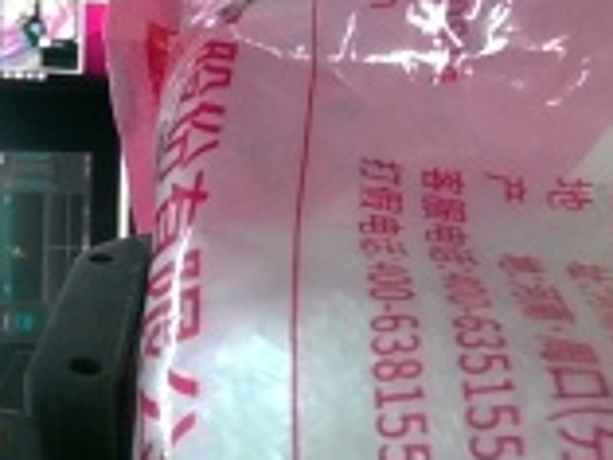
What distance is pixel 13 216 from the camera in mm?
1759

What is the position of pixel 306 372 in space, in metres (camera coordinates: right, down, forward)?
(0.000, 0.014, 0.081)

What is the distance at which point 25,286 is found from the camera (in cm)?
175.4

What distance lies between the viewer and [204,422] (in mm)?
78

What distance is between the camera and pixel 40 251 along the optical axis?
176.2cm

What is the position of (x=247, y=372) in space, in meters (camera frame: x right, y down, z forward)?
(-0.006, 0.014, 0.081)

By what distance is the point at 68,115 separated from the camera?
5.867 feet

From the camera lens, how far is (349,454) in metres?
0.07

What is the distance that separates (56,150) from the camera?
1.78 m

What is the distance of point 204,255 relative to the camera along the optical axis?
0.299 feet

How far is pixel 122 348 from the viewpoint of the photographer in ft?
0.29
